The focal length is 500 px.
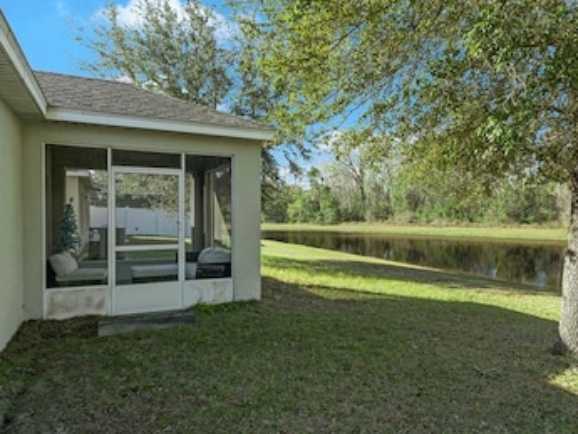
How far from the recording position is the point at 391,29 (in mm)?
4564

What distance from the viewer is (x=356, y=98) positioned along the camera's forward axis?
523 cm

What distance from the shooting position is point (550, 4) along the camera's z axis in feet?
13.8

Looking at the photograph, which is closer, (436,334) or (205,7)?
(436,334)

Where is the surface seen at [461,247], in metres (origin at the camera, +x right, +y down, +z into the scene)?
(11.10, 1.92, 30.58)

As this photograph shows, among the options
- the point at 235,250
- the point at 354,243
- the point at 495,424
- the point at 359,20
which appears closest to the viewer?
the point at 495,424

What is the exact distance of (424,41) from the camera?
485 centimetres

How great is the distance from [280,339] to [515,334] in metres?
3.32

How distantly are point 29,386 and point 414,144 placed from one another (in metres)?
4.37

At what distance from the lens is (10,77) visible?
4945 mm

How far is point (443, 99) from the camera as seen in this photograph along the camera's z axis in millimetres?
4540

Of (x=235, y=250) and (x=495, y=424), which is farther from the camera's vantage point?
(x=235, y=250)

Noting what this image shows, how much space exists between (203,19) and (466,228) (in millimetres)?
29904

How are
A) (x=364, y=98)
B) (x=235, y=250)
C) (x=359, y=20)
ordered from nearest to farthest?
(x=359, y=20), (x=364, y=98), (x=235, y=250)

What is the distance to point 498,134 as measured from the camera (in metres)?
3.46

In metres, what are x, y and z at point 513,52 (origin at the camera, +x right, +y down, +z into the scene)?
(1.76, -1.29, 3.67)

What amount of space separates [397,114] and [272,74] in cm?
137

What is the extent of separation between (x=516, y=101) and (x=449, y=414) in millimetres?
2570

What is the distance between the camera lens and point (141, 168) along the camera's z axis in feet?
24.0

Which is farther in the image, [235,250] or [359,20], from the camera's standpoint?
[235,250]

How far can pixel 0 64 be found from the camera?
15.0ft

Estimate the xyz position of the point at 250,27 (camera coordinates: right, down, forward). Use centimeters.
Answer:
(-38, -201, 540)

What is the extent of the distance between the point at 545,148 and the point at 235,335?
409 cm
